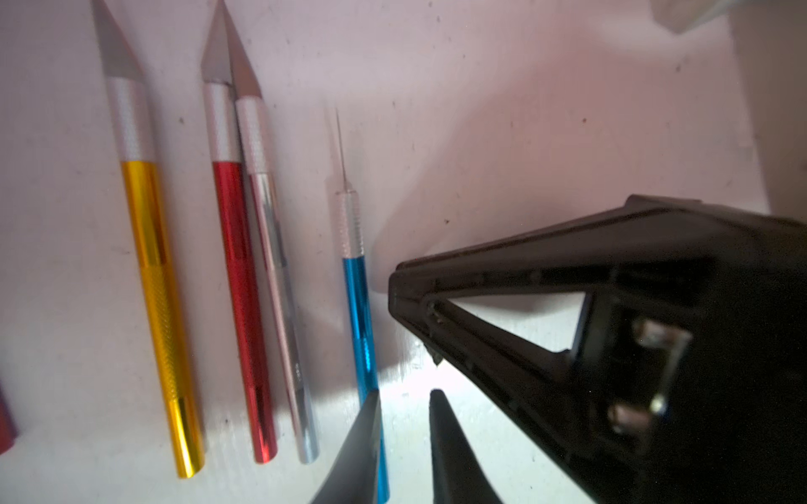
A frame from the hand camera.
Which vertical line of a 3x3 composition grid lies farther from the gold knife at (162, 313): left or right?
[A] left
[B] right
B
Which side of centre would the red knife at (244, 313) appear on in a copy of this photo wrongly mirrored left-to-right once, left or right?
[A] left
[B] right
B
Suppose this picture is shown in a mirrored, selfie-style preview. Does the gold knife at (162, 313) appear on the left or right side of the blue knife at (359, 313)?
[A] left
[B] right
B
